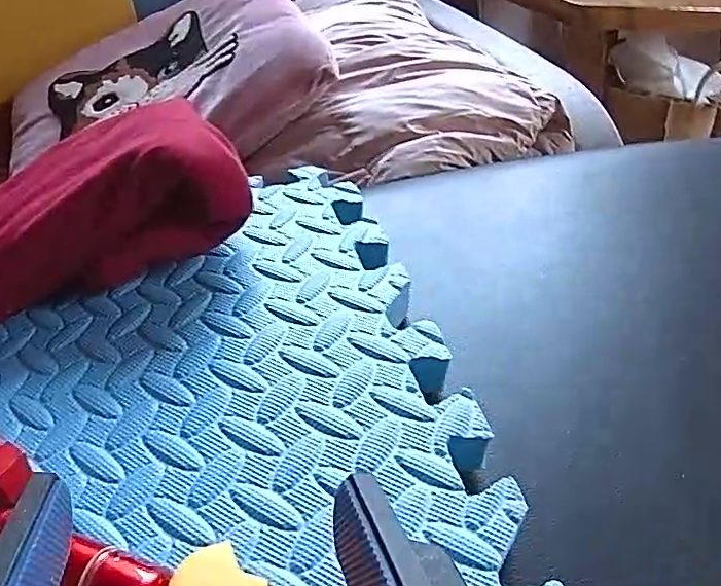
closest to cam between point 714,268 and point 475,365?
point 475,365

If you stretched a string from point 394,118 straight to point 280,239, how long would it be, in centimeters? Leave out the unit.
19.5

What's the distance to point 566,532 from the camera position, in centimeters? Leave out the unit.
21.0

